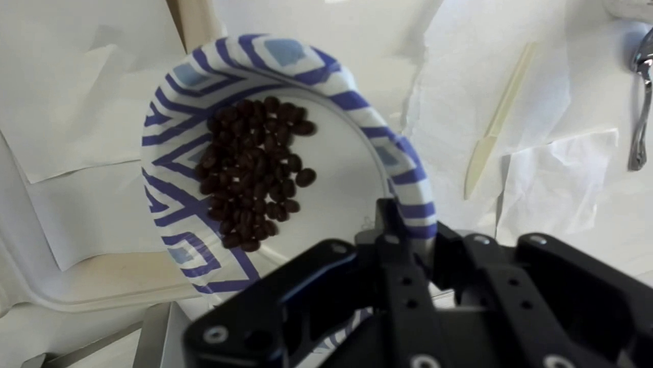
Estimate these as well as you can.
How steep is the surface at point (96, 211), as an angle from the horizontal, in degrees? around 4 deg
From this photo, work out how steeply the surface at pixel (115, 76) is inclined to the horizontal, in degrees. around 2 deg
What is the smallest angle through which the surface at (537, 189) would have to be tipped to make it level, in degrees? around 2 deg
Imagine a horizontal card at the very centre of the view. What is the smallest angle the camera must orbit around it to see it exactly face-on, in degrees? around 30 deg
